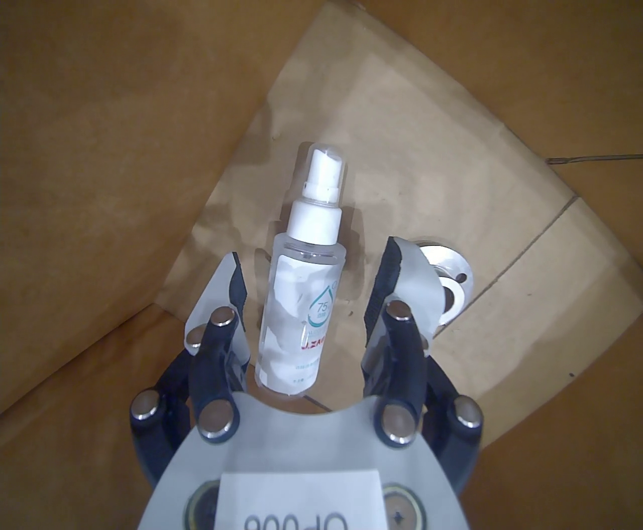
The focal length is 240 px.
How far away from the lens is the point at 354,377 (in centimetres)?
17.6

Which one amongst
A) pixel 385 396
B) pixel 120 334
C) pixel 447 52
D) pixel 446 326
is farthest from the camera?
pixel 446 326

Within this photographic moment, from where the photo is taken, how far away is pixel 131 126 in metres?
0.063

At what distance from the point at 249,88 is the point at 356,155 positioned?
0.201 ft

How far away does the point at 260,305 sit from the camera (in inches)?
6.40

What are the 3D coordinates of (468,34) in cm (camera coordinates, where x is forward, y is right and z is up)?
(8.5, 6.1, 8.7)

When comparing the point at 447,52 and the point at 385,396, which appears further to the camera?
the point at 447,52

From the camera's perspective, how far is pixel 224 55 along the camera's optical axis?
0.077 meters

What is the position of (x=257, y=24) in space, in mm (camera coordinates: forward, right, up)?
(80, -20, 82)

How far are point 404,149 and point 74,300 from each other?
0.162 meters

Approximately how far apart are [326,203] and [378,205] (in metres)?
0.041

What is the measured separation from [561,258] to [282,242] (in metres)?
0.170

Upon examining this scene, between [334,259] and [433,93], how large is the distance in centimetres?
10.0

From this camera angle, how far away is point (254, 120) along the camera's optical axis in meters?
0.128

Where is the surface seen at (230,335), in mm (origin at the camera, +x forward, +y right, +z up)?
(81, -28, -26)

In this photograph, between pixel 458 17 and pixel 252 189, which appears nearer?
pixel 458 17

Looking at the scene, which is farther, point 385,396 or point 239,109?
point 239,109

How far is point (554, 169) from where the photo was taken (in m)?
0.123

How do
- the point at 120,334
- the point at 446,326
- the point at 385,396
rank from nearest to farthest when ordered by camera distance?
the point at 385,396
the point at 120,334
the point at 446,326

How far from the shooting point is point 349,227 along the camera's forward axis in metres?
0.143

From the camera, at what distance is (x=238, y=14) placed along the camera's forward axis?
69mm

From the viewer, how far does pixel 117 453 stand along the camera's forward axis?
0.096m

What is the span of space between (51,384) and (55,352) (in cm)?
2.2
